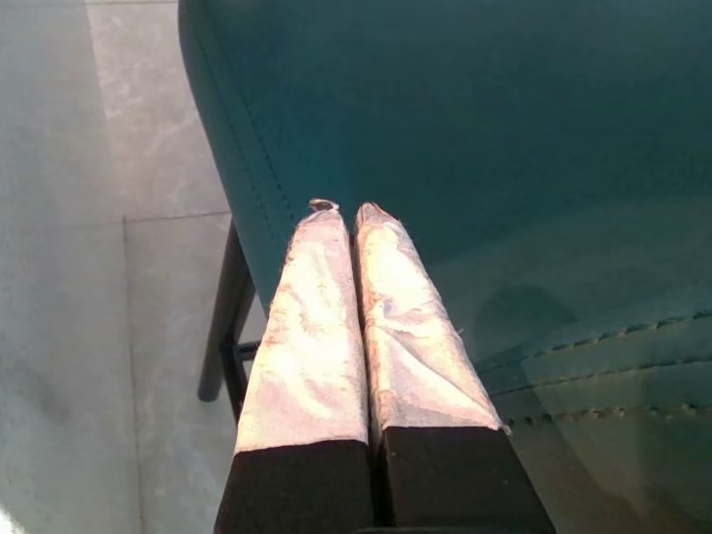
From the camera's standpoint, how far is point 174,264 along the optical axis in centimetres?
96.5

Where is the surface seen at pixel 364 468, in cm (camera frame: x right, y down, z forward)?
(0.1, 2.5, 8.0)

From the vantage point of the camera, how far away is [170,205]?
3.384ft

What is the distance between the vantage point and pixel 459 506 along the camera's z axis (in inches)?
2.98

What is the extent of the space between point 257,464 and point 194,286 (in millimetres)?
900

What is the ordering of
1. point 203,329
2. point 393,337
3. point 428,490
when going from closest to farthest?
point 428,490 → point 393,337 → point 203,329

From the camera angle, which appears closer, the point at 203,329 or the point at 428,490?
the point at 428,490

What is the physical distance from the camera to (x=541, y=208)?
0.246 meters

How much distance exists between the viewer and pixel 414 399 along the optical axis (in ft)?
0.293

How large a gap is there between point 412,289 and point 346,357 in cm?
2.0

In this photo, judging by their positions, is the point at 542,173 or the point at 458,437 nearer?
the point at 458,437

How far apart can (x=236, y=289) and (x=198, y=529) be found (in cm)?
34.1

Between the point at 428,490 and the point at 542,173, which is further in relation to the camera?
the point at 542,173

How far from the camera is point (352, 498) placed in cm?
7.6

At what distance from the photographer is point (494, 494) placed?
77 mm

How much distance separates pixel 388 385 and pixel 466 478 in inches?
0.68

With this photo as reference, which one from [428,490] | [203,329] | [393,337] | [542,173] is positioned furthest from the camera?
[203,329]

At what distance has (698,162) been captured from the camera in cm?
27.1

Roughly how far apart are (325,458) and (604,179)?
0.212 m

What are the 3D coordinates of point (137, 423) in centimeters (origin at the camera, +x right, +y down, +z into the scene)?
(-28.5, 20.4, 80.3)

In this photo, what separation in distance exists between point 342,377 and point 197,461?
0.764 metres

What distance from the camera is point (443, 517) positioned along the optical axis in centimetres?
7.4

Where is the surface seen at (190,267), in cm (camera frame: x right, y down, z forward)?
(-25.9, 0.1, 96.8)
